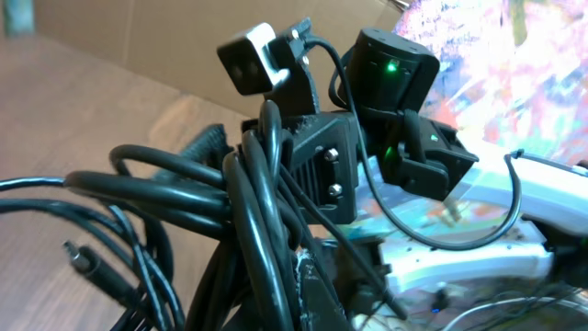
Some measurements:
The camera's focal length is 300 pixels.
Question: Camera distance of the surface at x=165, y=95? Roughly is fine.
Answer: That's 775 mm.

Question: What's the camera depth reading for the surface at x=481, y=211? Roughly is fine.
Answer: 1102 mm or so.

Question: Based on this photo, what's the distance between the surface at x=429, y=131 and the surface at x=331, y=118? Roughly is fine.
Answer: Roughly 163 mm.

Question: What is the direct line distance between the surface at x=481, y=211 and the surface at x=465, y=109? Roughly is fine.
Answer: About 447 mm apart.

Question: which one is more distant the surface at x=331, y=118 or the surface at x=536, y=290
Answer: The farther one is the surface at x=536, y=290.

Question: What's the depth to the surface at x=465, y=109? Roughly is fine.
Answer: It's 879 mm away.

